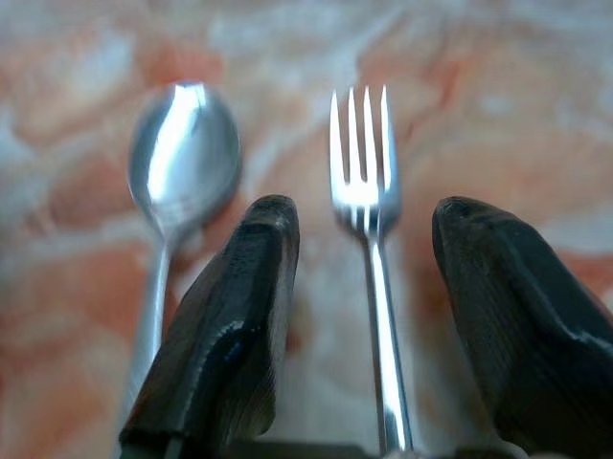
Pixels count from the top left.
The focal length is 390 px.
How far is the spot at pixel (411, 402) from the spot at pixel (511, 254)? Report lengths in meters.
Approximately 0.051 meters
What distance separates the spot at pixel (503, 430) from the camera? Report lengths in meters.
Approximately 0.069 meters
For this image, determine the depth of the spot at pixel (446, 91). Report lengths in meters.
Approximately 0.163 meters
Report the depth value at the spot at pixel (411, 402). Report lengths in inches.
Approximately 3.8 inches
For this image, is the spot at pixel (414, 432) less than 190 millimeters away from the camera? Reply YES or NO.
YES
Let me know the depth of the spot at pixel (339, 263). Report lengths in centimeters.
Approximately 11.6 centimeters
